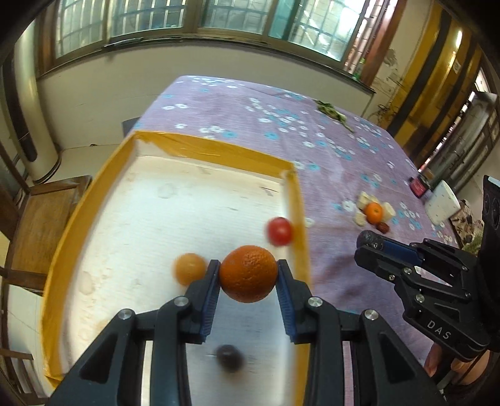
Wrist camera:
How far back from the lens is the orange seen at 249,271? Tell me briefly. Estimated at 10.3 centimetres.
Would you mind estimating how wide the red tomato is? Tell me briefly. roughly 2.8 centimetres
How far is the yellow-rimmed tray seen at 167,196 away from the orange seen at 249,271? Tell me briefly. Roughly 16.0 centimetres.
I'd like the distance from the camera to the yellow-rimmed tray. Tell me briefly. Close to 21.8 centimetres.
Quick one: is the orange seen at 249,271 under 7 centimetres wide? (yes/no) yes
